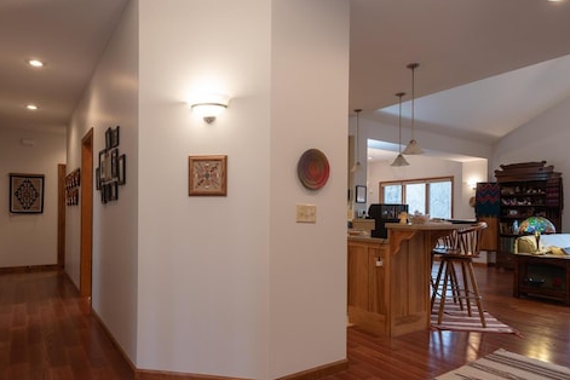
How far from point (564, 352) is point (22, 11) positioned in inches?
202

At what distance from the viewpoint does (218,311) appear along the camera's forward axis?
2426 mm

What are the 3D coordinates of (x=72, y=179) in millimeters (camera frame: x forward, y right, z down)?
(5491, -3084, -142)

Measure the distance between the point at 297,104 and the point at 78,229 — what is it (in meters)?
3.95

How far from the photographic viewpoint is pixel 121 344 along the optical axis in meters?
2.90

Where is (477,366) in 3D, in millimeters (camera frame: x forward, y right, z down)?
(2766, 1404, 1290)

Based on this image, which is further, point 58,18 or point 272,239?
point 58,18

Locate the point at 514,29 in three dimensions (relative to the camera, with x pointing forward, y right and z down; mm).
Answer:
(3359, 1928, -1339)

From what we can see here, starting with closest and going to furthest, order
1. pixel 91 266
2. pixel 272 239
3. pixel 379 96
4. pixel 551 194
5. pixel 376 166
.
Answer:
pixel 272 239
pixel 91 266
pixel 379 96
pixel 551 194
pixel 376 166

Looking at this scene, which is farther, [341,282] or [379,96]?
[379,96]

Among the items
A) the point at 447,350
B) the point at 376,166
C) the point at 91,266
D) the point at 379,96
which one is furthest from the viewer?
the point at 376,166

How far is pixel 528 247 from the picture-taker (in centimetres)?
534

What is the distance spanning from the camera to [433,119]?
7.47 meters

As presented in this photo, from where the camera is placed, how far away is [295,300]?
2.48 meters

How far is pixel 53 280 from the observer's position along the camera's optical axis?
233 inches

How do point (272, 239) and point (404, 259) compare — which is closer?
point (272, 239)

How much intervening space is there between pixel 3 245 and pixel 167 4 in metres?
6.20

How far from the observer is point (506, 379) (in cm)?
255

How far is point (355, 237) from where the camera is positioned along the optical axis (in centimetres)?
380

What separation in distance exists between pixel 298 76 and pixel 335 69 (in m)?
0.35

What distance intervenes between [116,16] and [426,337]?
12.4 ft

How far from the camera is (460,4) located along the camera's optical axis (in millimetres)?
2945

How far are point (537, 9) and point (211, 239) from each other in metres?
2.96
